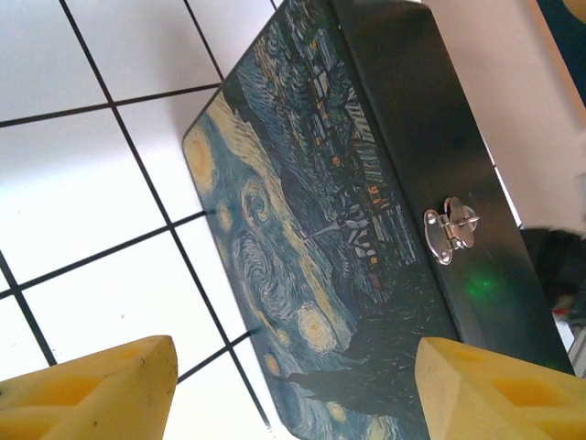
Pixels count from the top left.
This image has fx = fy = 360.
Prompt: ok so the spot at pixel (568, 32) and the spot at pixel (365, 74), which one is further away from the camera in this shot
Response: the spot at pixel (568, 32)

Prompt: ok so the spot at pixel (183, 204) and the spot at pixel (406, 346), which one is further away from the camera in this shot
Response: the spot at pixel (183, 204)

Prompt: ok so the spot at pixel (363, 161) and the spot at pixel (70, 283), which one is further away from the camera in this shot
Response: the spot at pixel (70, 283)

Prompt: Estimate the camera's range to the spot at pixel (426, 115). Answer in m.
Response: 0.165 metres

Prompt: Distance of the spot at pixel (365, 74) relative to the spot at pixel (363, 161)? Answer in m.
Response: 0.035 metres

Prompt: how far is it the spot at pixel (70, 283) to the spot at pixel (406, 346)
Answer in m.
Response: 0.203 metres

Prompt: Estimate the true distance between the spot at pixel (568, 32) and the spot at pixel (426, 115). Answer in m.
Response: 0.489 metres

